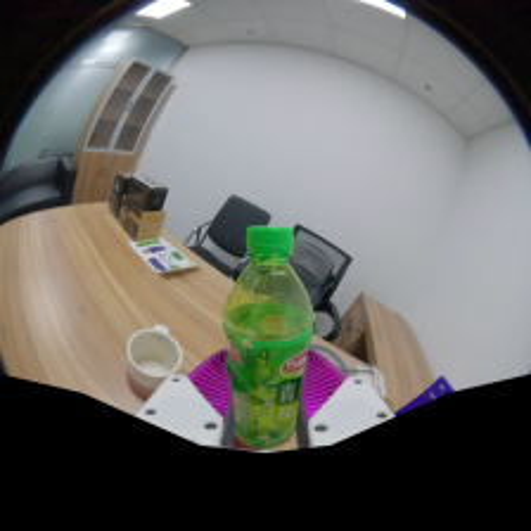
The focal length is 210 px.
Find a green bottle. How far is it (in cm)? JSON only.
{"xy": [269, 316], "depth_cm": 9.2}
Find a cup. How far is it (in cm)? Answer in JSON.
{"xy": [152, 354], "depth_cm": 24.7}
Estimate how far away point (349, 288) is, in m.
1.523
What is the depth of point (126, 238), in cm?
50.1
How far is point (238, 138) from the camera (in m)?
1.533
